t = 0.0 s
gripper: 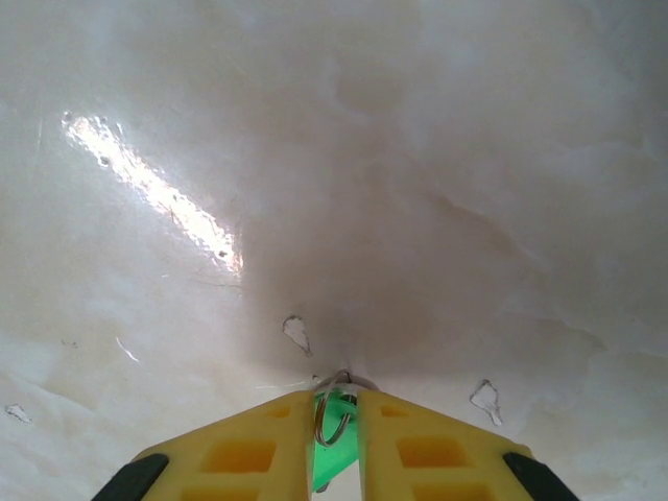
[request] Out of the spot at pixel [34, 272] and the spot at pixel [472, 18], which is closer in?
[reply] The spot at pixel [472, 18]
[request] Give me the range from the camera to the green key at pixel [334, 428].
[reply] 10.6 cm
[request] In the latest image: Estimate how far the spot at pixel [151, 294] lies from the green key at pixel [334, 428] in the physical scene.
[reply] 5.6 cm
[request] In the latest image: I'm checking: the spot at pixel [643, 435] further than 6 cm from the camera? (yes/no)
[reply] Yes
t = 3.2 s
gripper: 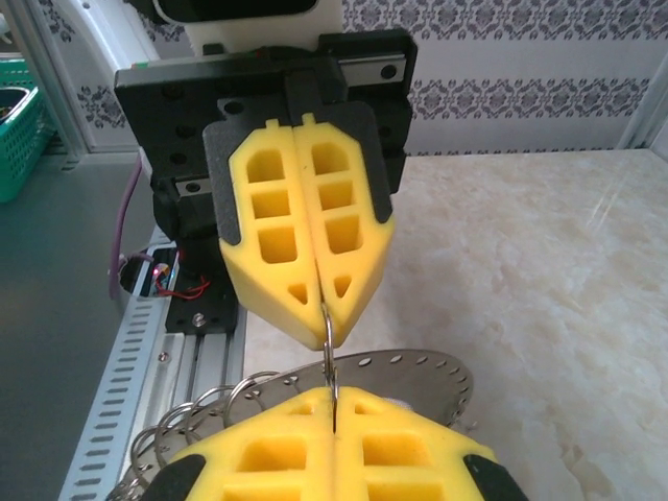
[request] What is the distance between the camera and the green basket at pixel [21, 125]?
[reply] 57.2 cm
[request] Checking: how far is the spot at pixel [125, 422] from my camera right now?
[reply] 34.6 cm
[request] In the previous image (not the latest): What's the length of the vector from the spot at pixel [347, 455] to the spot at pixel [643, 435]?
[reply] 8.1 cm
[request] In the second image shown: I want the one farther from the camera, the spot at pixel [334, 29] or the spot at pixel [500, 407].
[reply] The spot at pixel [500, 407]
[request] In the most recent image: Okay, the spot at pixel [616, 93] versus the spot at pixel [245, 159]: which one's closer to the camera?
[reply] The spot at pixel [245, 159]
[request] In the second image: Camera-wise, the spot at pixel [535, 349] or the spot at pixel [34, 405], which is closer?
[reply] The spot at pixel [34, 405]
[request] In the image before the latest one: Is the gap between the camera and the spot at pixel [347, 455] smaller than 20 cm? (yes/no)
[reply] Yes
